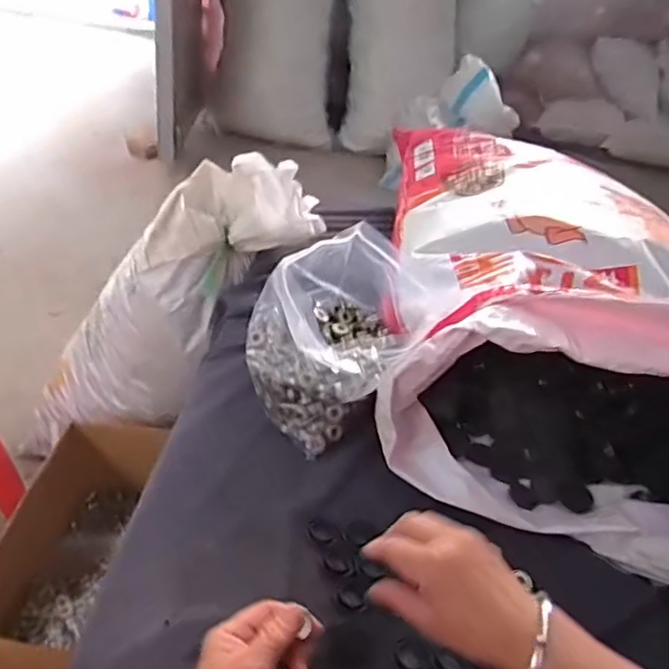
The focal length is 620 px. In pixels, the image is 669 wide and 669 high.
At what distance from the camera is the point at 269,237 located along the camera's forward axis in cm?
93.7

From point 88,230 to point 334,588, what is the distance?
1.694 metres

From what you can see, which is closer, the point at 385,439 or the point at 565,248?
the point at 385,439

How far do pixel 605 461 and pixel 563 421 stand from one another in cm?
6.6

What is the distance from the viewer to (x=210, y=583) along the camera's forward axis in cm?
54.6

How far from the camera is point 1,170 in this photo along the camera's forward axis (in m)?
2.235

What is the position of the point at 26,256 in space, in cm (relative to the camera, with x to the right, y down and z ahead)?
(-87.6, -22.1, 176.1)

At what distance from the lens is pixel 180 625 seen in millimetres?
511

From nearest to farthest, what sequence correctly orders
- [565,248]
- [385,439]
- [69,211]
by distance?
[385,439] < [565,248] < [69,211]

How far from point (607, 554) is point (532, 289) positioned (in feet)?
0.930

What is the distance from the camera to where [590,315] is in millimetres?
626

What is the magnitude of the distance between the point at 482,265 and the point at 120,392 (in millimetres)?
655

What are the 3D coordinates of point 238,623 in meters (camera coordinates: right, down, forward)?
(-0.069, 0.209, 0.448)

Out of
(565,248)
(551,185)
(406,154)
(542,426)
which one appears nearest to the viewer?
(542,426)

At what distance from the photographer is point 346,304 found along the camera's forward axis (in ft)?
2.604

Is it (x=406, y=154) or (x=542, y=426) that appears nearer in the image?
(x=542, y=426)

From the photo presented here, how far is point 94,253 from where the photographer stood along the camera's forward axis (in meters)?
1.802

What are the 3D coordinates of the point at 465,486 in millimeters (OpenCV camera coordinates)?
(138, 161, 652)

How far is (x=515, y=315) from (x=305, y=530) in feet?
0.988

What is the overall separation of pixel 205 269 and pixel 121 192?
143.0cm

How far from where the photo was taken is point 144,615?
0.505 metres

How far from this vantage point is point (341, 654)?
0.515 metres

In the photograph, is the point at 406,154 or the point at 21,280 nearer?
the point at 406,154
